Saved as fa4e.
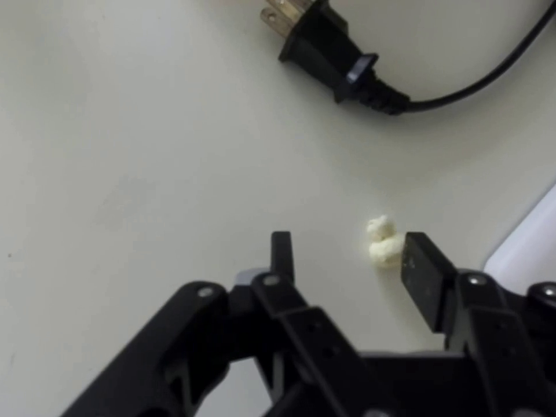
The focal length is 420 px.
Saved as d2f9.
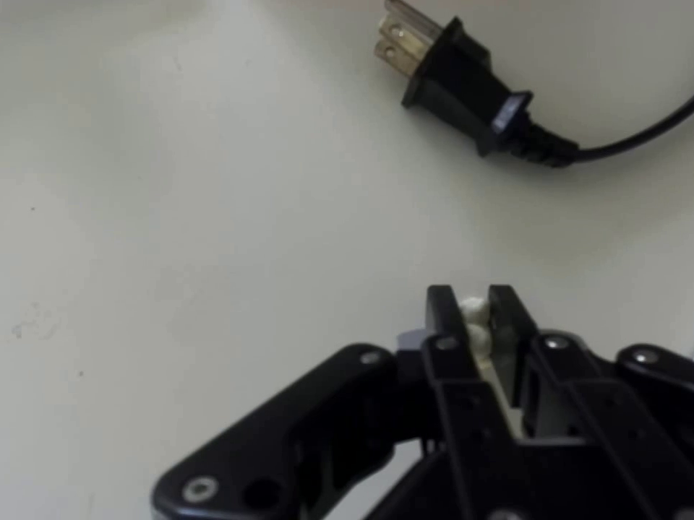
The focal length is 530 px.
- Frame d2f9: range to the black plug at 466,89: 6.3 in
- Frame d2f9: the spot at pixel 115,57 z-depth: 7.3 in
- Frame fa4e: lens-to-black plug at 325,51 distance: 6.7 in
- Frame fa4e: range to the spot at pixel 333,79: 7.0 in
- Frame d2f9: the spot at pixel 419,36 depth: 6.4 in
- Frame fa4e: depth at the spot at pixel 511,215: 7.7 in
